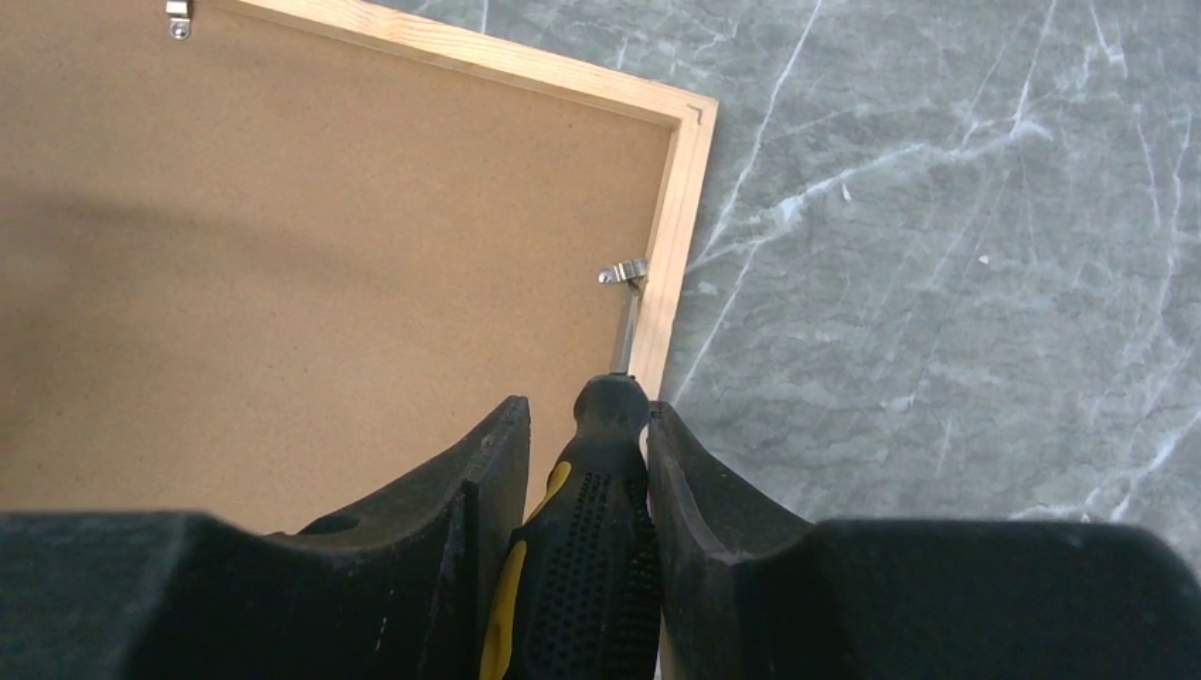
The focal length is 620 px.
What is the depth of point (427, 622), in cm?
7.0
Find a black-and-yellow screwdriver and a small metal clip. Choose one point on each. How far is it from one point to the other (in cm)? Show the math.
Black-and-yellow screwdriver: pixel (572, 624), depth: about 9.7 cm
Small metal clip: pixel (628, 269), depth: about 26.1 cm
Gap across the image: about 7.5 cm
Depth gap = 26.1 - 9.7 = 16.4 cm
Straight-line distance = sqrt(gap across the image^2 + depth gap^2) = sqrt(7.5^2 + 16.4^2) = 18.0 cm
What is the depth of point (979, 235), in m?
0.30
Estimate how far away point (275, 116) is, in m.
0.25
